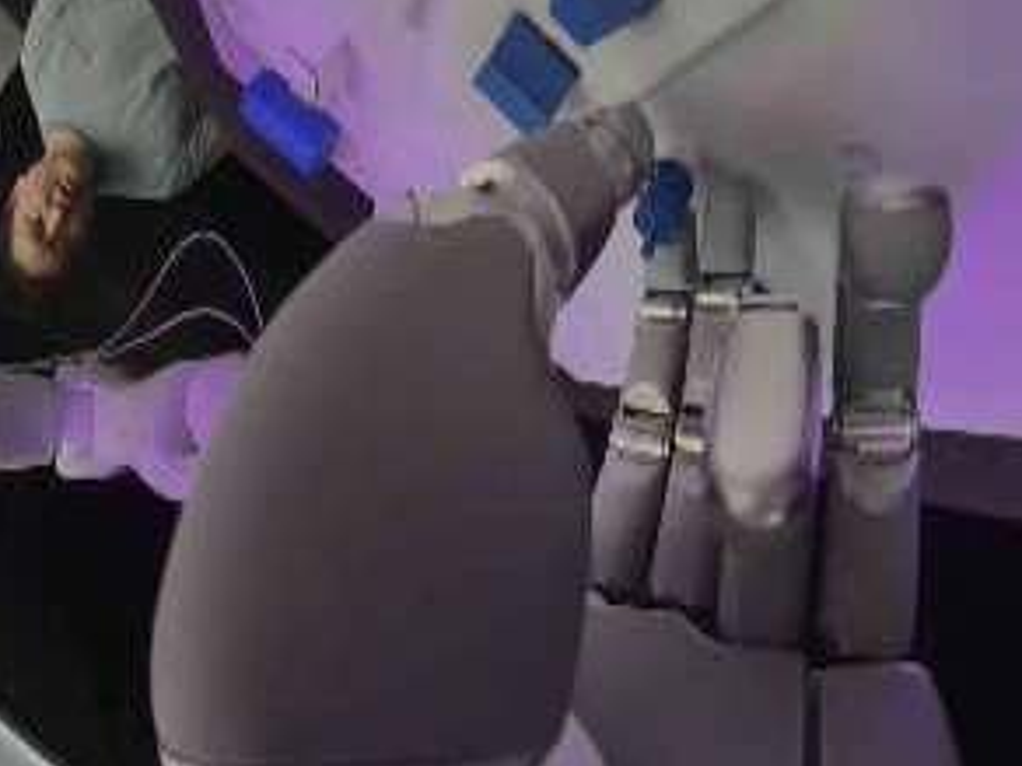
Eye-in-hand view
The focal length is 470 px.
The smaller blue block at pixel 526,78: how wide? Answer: I'd estimate 1.9 centimeters.
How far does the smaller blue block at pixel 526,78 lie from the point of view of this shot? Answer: Maybe 11.2 centimeters.
